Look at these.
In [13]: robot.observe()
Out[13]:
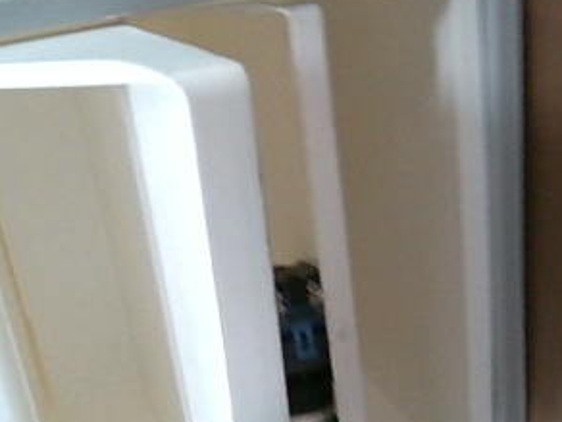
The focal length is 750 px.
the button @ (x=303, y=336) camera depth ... 30.4 cm
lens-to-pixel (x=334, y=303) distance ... 29.3 cm
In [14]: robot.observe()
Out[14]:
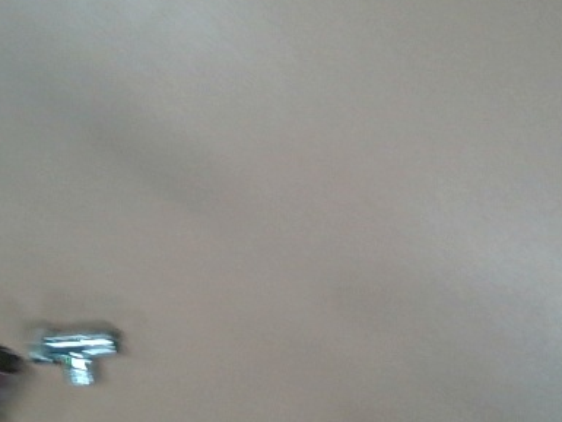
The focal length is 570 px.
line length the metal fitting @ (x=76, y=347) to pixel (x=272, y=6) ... 25.8 cm
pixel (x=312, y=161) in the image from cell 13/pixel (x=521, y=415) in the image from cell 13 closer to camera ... Pixel (x=312, y=161) in the image from cell 13
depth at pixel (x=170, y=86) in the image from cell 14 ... 37.6 cm
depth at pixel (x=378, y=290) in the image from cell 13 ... 38.2 cm
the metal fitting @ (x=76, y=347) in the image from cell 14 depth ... 38.1 cm
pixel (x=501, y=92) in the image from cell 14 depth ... 36.0 cm
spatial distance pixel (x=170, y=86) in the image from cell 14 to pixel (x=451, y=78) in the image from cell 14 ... 17.9 cm
